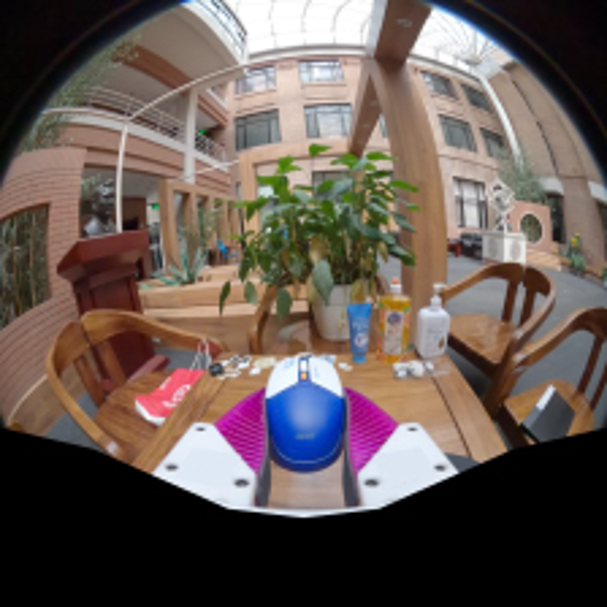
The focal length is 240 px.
How much farther from the viewer is the spot at <220, 155> than the spot at <304, 304>? Use a full sentence.
Answer:
How much farther the spot at <220, 155> is than the spot at <304, 304> from the camera: 426cm.
What's the length of the vector from the spot at <453, 191> to the spot at <304, 304>? Use a full sentence.
Answer:
The distance of the spot at <453, 191> from the spot at <304, 304> is about 737cm.
Okay, the spot at <453, 191> versus the spot at <296, 191>: which one's closer to the camera? Use a full sentence.
Answer:
The spot at <453, 191> and the spot at <296, 191> differ in depth, and the closer of them is the spot at <296, 191>.
Which object has the greater depth, the spot at <307, 258> or the spot at <405, 212>? Use a full sentence.
Answer:
Between the spot at <405, 212> and the spot at <307, 258>, the one that lies farther from the camera is the spot at <405, 212>.
Depth to the spot at <415, 294>, please. Use a full sentence.
Answer:
Along the camera's viewing axis, the spot at <415, 294> is 156cm out.
Measure the straight-line distance from the spot at <307, 258> to the spot at <296, 191>. Use a full sentence.
Answer:
The vector from the spot at <307, 258> to the spot at <296, 191> has a length of 29cm.
